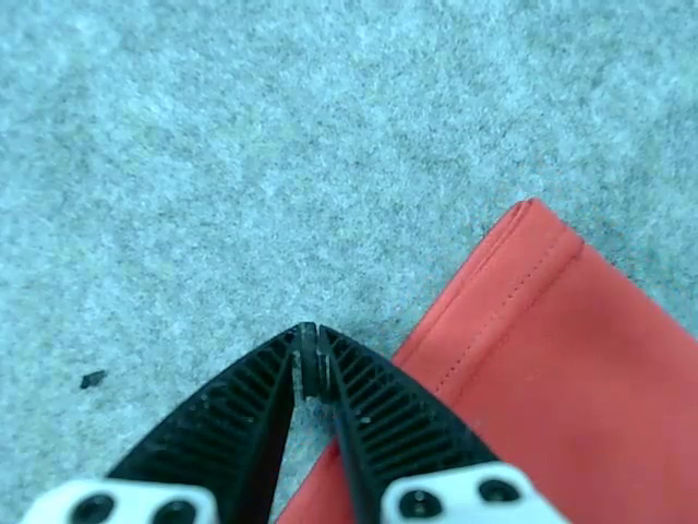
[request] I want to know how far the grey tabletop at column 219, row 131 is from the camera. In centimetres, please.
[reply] Close to 13.9 centimetres.
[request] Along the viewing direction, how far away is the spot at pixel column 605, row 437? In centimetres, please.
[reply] 13.2 centimetres.
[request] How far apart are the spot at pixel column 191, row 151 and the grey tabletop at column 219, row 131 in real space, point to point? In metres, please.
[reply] Best guess: 0.010 metres.
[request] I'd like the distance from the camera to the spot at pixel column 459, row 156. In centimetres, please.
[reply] Its depth is about 14.3 centimetres.
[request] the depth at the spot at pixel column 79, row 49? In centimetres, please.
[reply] Close to 13.7 centimetres.
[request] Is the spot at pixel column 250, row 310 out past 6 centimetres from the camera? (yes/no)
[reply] yes
